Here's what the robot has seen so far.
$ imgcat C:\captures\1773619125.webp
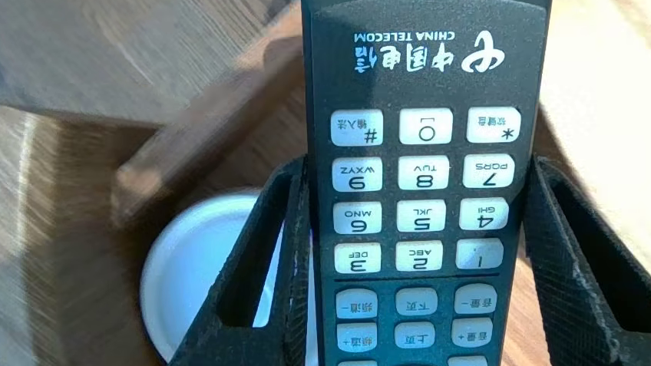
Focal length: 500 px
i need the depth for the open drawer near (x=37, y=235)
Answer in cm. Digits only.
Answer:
14.0
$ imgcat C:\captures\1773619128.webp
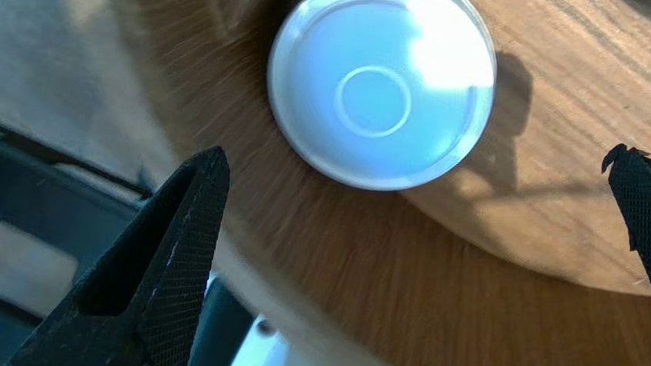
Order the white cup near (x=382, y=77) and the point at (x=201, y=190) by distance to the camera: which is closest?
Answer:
point at (x=201, y=190)
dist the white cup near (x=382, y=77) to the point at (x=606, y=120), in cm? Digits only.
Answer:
11.2
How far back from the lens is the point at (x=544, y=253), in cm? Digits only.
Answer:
24.7
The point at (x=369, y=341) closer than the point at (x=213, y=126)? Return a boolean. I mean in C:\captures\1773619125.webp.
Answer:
true
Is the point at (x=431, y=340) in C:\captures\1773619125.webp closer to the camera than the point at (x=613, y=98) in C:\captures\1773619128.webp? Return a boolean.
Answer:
true
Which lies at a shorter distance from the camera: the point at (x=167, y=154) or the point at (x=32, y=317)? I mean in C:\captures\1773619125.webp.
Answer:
point at (x=32, y=317)
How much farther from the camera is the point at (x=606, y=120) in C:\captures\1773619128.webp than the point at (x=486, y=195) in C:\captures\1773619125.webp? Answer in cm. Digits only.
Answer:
10.2
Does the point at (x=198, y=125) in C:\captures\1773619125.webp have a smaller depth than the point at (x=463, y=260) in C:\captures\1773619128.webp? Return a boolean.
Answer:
true
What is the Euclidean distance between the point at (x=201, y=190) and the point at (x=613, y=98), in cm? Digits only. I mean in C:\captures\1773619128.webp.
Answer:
18.2
